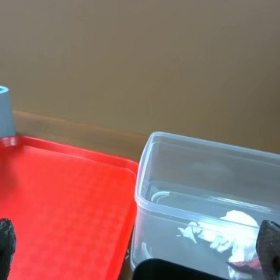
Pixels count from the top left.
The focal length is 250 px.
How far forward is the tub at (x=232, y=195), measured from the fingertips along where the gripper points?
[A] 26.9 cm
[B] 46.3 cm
A

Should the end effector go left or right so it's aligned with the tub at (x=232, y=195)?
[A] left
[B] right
B

